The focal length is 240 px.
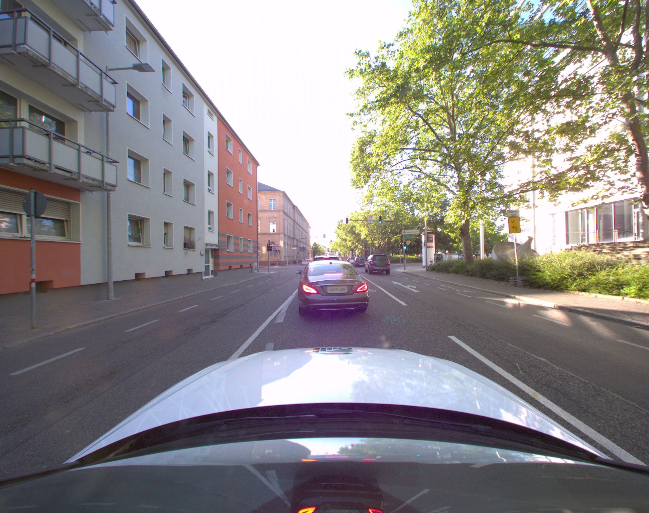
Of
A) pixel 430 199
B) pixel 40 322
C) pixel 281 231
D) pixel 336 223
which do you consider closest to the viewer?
pixel 40 322

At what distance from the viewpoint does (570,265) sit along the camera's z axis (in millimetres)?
9291

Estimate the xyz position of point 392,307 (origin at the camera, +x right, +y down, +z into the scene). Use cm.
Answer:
(189, 153, 726)

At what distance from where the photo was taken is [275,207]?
147 feet

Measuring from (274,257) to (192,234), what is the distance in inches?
1165

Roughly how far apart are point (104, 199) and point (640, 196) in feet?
57.9

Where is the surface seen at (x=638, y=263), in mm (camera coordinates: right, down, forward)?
(10652, 272, 8359)

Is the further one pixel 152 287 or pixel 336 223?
pixel 336 223

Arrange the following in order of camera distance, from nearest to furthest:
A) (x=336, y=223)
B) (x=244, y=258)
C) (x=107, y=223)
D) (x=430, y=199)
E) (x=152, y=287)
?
(x=107, y=223) < (x=152, y=287) < (x=430, y=199) < (x=244, y=258) < (x=336, y=223)

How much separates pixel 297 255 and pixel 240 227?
37.0 metres

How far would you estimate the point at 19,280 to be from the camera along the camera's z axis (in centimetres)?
660

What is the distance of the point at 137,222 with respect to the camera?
11.3 metres

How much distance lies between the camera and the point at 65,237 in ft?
26.6

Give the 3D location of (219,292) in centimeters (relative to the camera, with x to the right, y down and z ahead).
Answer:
(-515, 176, 1141)

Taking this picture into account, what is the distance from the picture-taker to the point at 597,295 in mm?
7994

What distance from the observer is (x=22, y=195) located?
22.8 ft

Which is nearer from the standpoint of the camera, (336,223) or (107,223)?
(107,223)

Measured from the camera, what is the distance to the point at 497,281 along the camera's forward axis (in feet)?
42.6

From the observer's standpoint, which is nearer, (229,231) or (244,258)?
(229,231)

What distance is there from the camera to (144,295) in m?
10.1

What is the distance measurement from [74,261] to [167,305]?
312 centimetres

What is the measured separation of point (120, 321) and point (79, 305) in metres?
3.06

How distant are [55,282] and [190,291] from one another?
4436 mm
